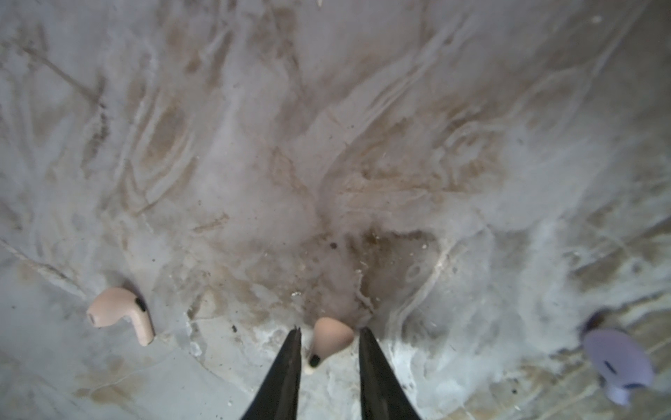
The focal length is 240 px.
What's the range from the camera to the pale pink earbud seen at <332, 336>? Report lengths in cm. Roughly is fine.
10
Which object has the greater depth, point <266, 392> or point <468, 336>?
point <468, 336>
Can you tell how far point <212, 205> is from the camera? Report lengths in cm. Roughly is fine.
10
